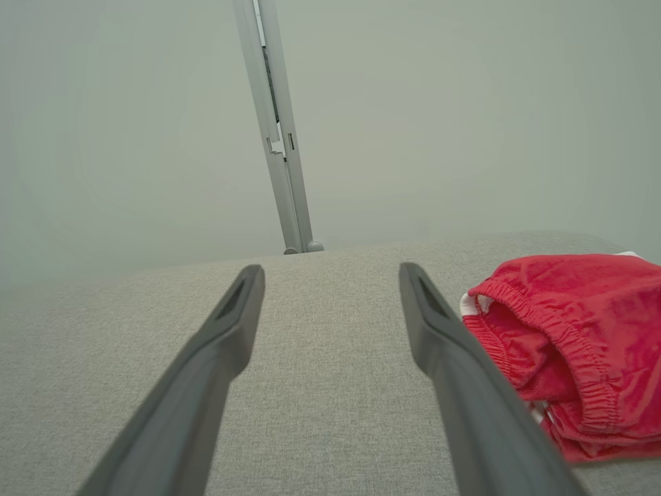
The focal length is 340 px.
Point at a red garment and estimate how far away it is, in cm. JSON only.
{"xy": [611, 338], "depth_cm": 20.3}
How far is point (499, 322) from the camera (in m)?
0.246
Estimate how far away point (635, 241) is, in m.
0.759
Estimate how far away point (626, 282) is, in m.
0.229
